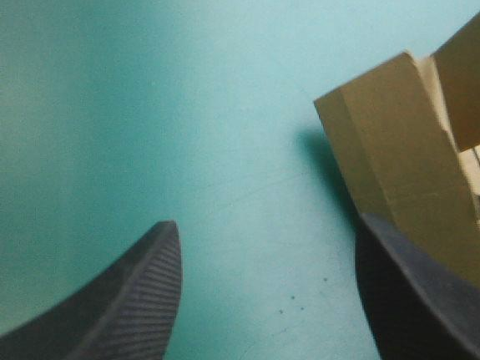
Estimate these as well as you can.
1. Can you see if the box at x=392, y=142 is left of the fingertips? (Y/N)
N
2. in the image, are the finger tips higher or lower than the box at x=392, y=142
Lower
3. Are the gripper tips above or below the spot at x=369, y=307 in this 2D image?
Above
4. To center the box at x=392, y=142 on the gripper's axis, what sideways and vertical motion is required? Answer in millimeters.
Right 88 mm, down 31 mm
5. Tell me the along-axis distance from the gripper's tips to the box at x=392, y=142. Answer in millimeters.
Approximately 164 mm
